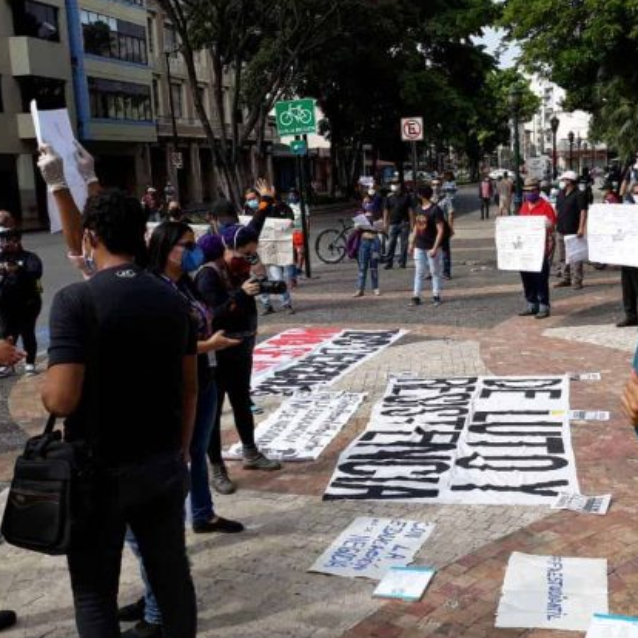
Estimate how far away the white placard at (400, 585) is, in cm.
433.2
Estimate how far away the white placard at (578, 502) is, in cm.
530.1
